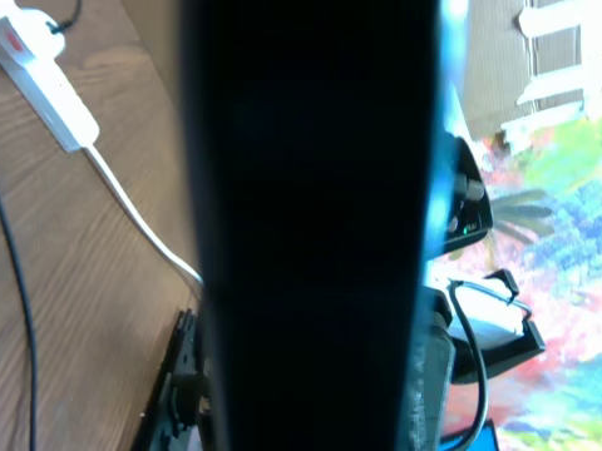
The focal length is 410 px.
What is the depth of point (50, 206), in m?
0.444
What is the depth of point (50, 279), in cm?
41.4
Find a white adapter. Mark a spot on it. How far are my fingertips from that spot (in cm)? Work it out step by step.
Where the fingertips would meet: pixel (310, 370), depth ≈ 9.5 cm
White adapter: pixel (14, 29), depth ≈ 40.5 cm
Ahead = object depth - fingertip depth = 40.5 - 9.5 = 31.0 cm
Right of the fingertips ≈ -30.1 cm
Down from the fingertips ≈ -23.2 cm
Total distance = sqrt(ahead^2 + right^2 + down^2) = sqrt(31.0^2 + (-30.1)^2 + (-23.2)^2) = 49.0 cm
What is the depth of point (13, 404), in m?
0.340
